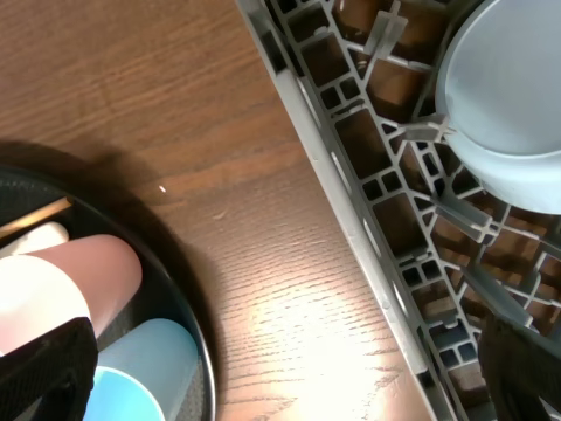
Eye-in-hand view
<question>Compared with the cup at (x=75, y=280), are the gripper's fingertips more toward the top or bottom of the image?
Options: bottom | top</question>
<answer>bottom</answer>
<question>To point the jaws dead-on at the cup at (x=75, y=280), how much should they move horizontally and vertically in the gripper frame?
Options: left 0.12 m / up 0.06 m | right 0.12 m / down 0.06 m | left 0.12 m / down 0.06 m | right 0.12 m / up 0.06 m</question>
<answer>left 0.12 m / down 0.06 m</answer>
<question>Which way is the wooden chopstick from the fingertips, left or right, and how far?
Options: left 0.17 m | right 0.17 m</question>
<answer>left 0.17 m</answer>
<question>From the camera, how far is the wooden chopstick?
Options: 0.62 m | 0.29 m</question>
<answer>0.29 m</answer>
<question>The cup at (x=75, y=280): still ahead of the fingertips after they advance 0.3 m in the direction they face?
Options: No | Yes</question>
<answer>No</answer>
